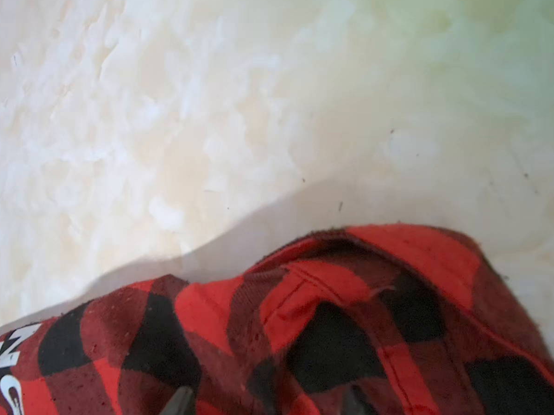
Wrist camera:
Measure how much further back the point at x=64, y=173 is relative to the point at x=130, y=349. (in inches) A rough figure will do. 3
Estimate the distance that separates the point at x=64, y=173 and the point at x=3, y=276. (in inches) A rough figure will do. 4
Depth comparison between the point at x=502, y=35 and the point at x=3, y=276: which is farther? point at x=3, y=276
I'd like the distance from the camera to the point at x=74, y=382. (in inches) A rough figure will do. 6
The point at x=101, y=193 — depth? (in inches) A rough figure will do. 8
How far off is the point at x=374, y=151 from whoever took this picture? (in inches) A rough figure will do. 5
